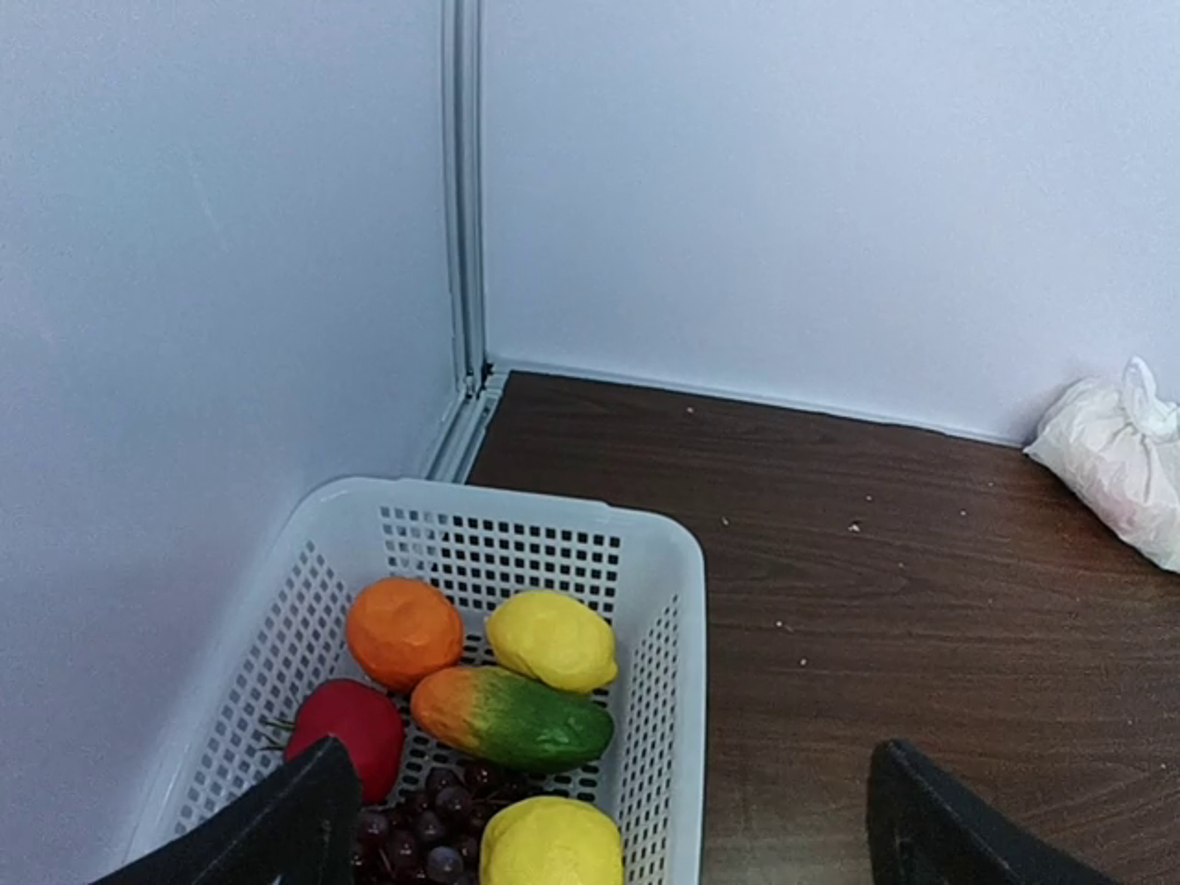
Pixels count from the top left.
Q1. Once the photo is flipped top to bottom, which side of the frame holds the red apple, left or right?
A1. Left.

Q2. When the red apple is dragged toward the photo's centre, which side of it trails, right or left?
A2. Left.

